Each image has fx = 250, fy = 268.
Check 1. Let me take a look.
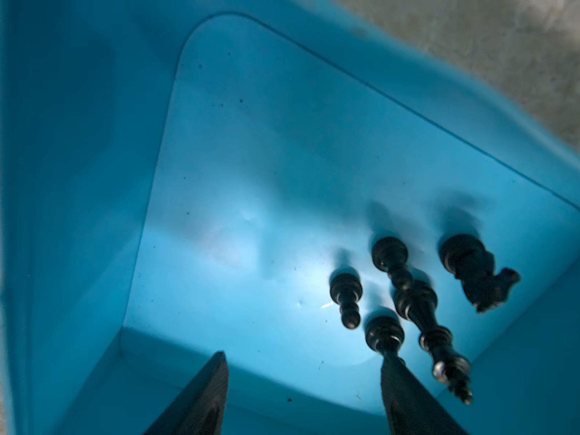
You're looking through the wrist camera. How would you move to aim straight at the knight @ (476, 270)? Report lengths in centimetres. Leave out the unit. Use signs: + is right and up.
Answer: 7, 3
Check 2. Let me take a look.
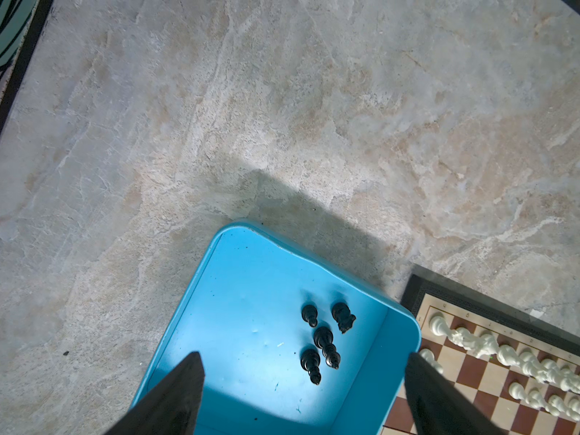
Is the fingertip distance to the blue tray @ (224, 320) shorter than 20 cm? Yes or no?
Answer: Yes
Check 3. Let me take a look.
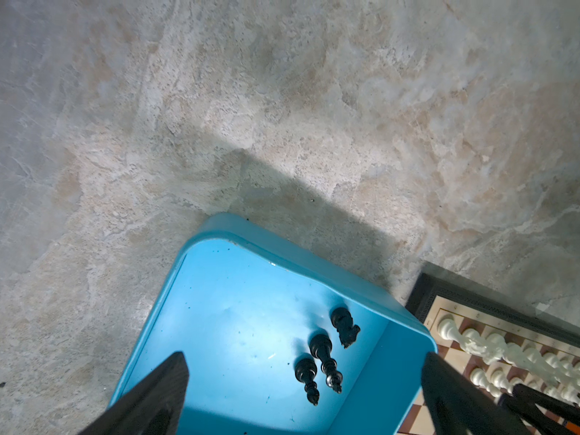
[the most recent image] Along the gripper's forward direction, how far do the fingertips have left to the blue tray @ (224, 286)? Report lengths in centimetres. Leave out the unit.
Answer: 9
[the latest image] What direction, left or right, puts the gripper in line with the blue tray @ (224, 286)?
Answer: left
